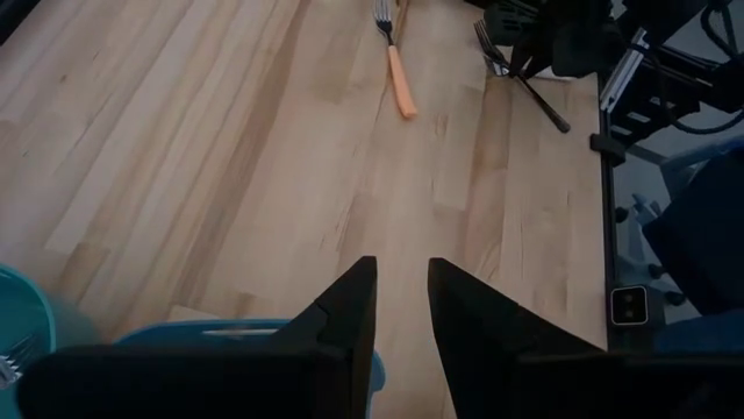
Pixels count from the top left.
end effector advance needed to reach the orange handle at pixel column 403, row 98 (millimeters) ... 404
